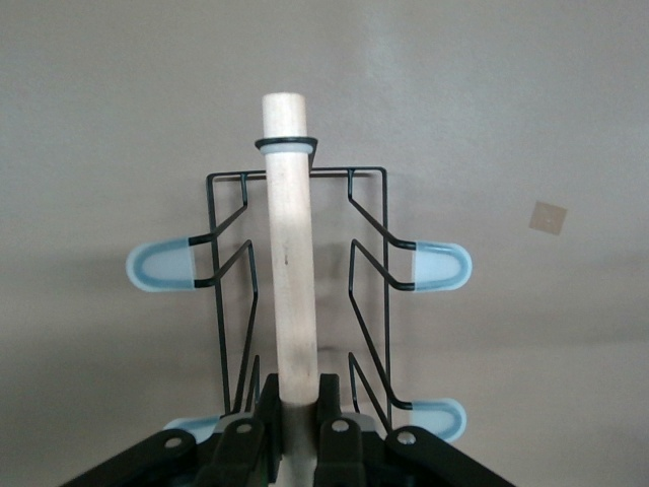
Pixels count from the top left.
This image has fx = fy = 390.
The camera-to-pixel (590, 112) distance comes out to 32 cm.
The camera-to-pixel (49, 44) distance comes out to 28 cm.
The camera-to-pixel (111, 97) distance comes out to 29 cm.
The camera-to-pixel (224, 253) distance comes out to 31 cm.
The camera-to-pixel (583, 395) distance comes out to 36 cm.
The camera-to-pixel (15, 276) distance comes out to 30 cm.
